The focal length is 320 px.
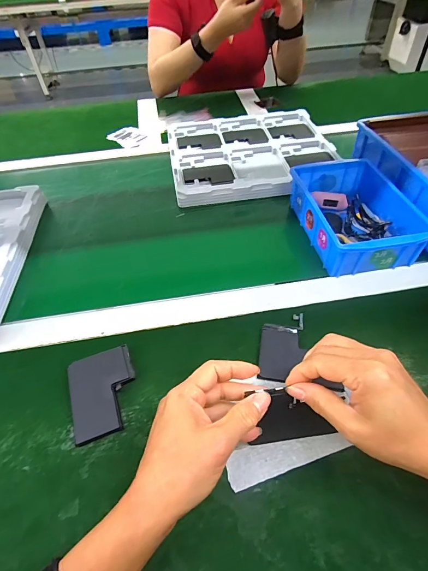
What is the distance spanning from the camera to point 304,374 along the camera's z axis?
259 millimetres

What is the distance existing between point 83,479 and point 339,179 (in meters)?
0.540

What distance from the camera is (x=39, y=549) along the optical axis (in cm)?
25.4

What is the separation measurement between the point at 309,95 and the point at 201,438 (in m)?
1.017

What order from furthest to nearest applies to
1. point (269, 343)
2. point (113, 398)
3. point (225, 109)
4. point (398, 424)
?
point (225, 109), point (269, 343), point (113, 398), point (398, 424)

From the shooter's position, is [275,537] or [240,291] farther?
[240,291]

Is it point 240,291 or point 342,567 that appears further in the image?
point 240,291

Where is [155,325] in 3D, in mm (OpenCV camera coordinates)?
(-72, 49, 394)

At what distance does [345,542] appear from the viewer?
0.252 meters

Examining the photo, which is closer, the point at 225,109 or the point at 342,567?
the point at 342,567

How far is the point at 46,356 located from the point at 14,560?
183mm

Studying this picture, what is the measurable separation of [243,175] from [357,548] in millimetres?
523

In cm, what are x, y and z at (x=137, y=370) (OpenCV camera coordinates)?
(-8.5, 9.4, 35.3)

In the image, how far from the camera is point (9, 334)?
1.284 ft

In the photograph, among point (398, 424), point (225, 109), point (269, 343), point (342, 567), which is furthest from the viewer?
point (225, 109)

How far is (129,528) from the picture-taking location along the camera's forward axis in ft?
0.662

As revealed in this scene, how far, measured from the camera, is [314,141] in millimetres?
650

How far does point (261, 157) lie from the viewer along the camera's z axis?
622 millimetres

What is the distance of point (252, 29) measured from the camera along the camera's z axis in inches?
34.77

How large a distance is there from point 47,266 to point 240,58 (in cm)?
86.4

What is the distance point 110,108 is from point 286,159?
53.6 cm

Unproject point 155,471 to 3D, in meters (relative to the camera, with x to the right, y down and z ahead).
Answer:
(-0.040, 0.127, 0.217)

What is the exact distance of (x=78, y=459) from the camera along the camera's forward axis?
295mm
